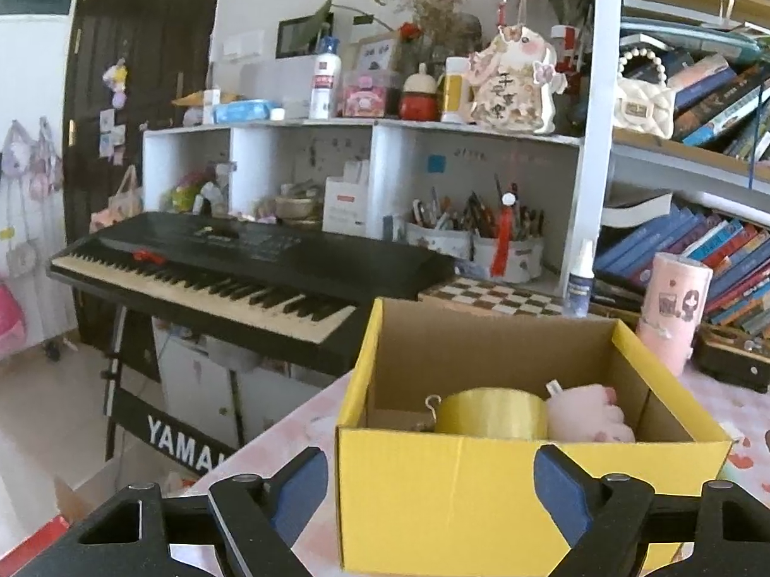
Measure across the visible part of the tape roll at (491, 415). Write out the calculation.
True span: about 8.2 cm
Edges: (437, 408), (546, 417)
Span in pixels = sqrt((546 - 437)^2 + (417 - 408)^2) = 109 px
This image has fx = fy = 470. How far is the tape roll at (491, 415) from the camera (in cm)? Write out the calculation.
Distance = focal length * true span / span in pixels = 470 * 8.2 / 109 = 35.4 cm
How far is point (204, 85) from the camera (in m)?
1.21
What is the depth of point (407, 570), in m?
0.27
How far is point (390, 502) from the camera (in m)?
0.25
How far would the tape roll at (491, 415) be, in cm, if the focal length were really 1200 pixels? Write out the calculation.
Distance = focal length * true span / span in pixels = 1200 * 8.2 / 109 = 90.3 cm
